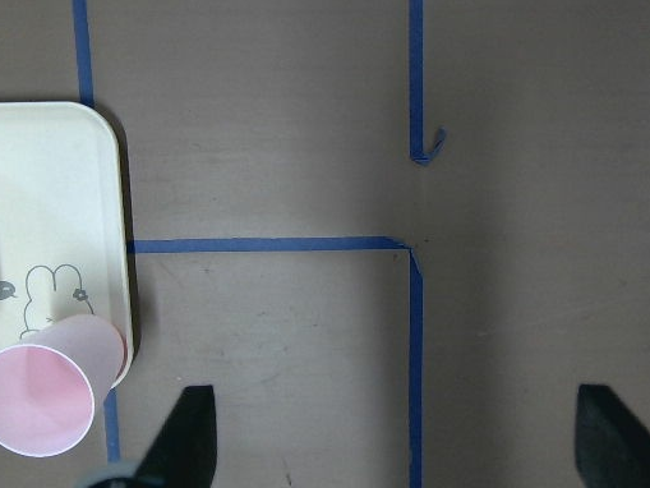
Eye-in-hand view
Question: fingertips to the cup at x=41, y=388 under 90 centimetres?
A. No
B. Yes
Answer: B. Yes

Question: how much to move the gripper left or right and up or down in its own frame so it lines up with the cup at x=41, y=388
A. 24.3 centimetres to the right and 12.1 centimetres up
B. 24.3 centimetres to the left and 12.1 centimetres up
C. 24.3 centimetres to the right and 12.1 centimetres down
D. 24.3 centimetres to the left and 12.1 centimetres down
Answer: D. 24.3 centimetres to the left and 12.1 centimetres down

